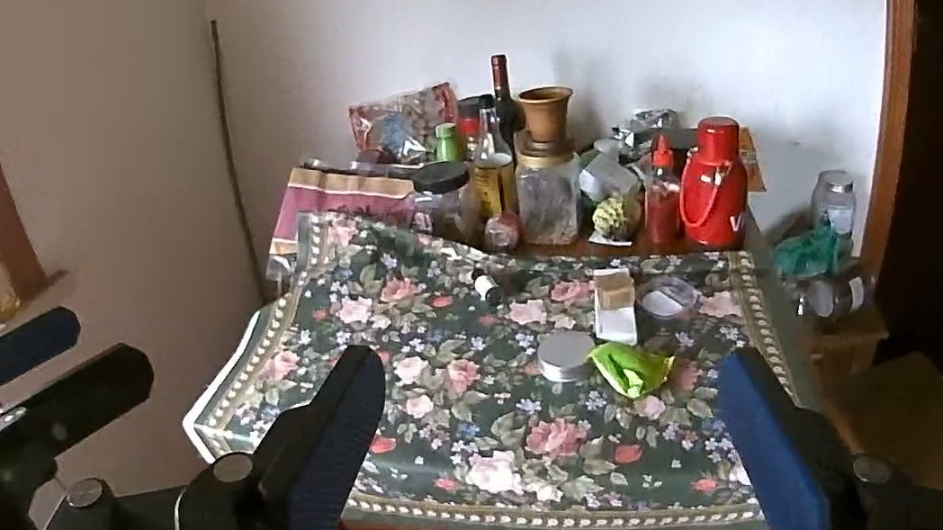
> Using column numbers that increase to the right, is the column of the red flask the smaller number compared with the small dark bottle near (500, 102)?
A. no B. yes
A
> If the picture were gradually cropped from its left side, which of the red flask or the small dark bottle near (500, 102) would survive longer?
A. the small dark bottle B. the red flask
B
